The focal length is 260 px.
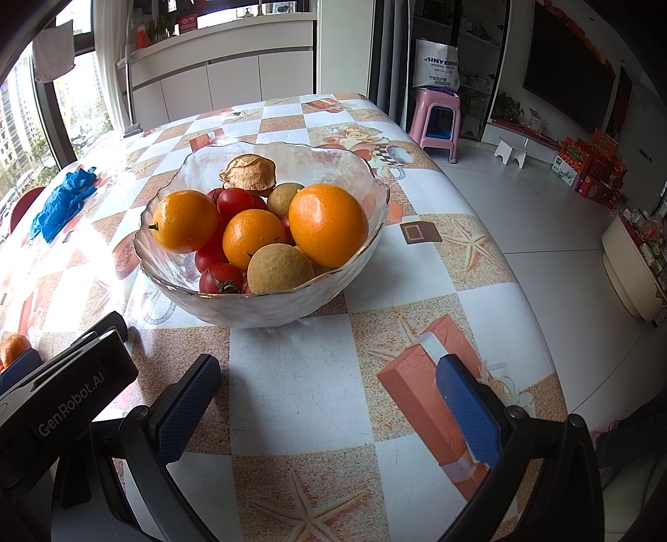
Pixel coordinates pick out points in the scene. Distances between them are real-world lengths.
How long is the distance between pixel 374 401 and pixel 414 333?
1.57 inches

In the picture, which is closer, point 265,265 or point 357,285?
point 265,265

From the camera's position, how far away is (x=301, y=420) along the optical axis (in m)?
0.099

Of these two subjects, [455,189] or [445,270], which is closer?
[445,270]

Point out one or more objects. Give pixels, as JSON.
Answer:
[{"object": "glass bowl", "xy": [266, 306]}]

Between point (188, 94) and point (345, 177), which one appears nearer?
point (345, 177)

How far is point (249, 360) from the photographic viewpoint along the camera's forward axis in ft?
0.379

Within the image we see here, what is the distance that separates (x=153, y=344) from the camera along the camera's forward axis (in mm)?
116

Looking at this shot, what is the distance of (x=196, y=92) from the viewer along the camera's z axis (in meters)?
0.978

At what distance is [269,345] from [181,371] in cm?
4.9

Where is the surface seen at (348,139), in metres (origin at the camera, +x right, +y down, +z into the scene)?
(0.024, -0.160, 0.250)

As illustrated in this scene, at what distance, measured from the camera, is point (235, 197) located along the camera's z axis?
12.8cm

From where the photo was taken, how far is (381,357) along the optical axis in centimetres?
11.6

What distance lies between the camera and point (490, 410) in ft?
0.207

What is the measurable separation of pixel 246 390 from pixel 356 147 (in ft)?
0.782

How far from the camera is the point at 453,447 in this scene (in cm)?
8.7

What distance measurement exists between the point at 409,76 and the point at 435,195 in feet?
4.392

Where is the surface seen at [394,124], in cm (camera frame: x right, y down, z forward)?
(9.4, -22.3, 29.5)
